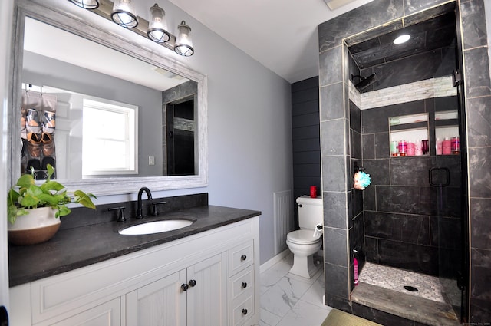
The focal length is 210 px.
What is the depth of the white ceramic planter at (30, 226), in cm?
87.2
